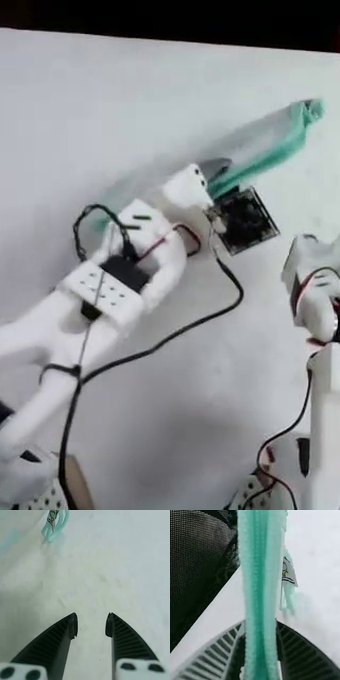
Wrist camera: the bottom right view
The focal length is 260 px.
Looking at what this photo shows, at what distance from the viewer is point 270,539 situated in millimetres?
129

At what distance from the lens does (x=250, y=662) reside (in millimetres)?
126

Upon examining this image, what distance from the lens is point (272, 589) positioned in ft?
0.429

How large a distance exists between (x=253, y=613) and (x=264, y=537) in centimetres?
3.8

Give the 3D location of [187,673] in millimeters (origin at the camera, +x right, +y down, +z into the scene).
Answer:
(-29, 33, 116)

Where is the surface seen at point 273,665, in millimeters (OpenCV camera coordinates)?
(9, 33, 125)

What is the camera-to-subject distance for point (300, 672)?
0.115 m

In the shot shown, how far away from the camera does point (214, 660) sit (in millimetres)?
122

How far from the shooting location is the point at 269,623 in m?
0.129

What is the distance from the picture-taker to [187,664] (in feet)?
0.399

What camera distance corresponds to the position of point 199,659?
12.3 cm

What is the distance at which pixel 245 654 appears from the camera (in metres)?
0.137

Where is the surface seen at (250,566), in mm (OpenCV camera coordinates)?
(-2, -14, 125)
